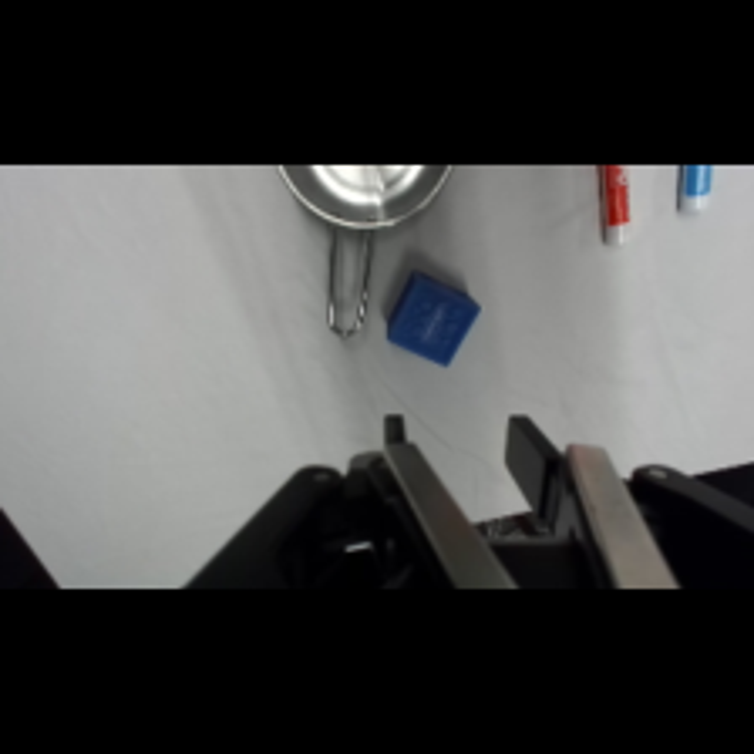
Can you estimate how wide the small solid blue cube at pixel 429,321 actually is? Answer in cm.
5.9 cm

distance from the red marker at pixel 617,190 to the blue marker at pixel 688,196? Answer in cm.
5.9 cm

